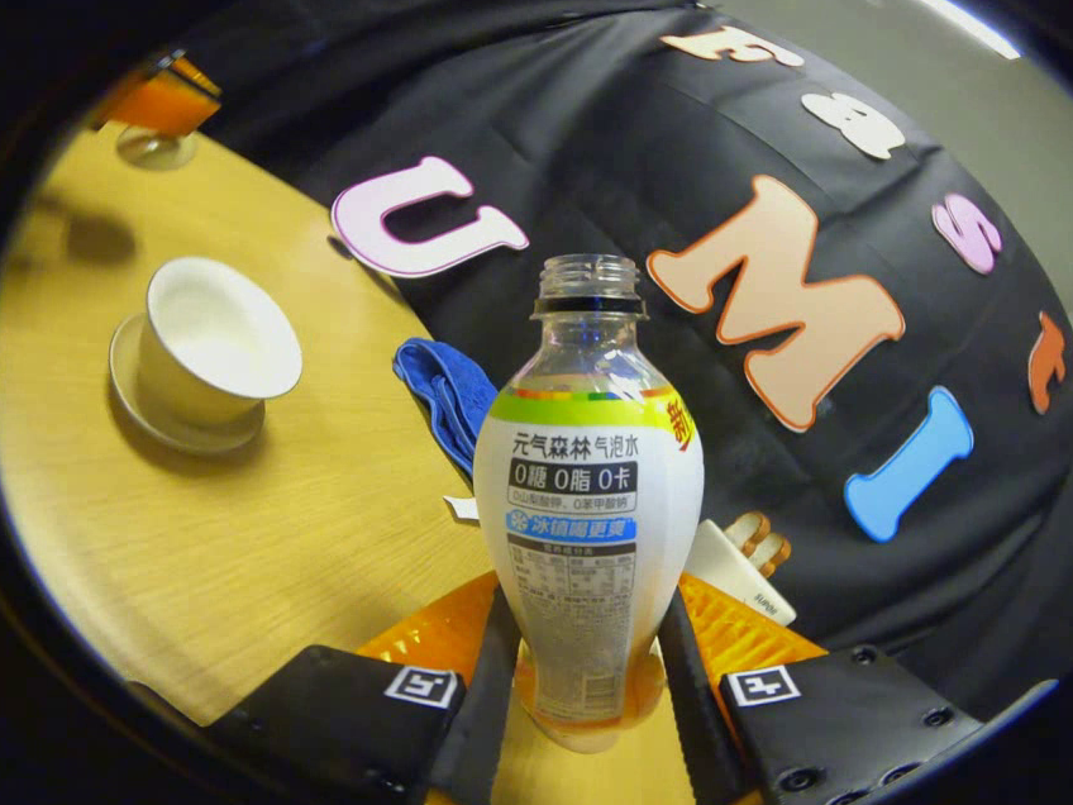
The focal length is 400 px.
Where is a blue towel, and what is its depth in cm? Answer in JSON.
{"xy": [438, 372], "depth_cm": 43.6}
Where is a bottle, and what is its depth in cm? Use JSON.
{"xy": [590, 474], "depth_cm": 8.0}
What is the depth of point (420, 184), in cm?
60.7
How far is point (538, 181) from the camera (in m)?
0.66
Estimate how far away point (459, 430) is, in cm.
38.5
